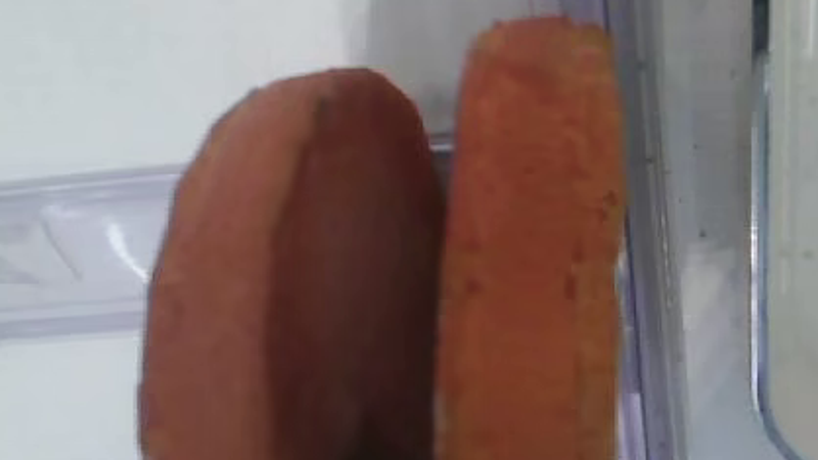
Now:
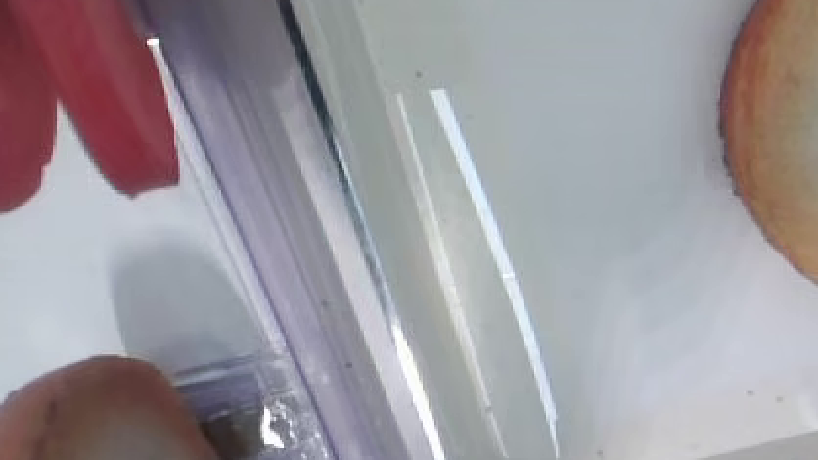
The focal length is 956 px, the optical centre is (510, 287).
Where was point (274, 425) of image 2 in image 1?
hidden
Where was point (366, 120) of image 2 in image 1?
out of view
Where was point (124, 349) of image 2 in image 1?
hidden
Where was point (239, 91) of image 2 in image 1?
out of view
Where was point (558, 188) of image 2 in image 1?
out of view
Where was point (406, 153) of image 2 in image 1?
out of view
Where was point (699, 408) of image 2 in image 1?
out of view
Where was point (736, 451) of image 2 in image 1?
out of view
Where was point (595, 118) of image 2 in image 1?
out of view
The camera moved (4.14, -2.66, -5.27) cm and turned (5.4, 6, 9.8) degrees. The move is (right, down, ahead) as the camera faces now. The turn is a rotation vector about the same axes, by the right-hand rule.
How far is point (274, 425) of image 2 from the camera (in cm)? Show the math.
Match in image 1: hidden, so can't triangulate
Depth by eye ≈ 23.1 cm
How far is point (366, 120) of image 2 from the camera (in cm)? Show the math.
Match in image 1: out of view, so can't triangulate
Depth by eye ≈ 19.9 cm
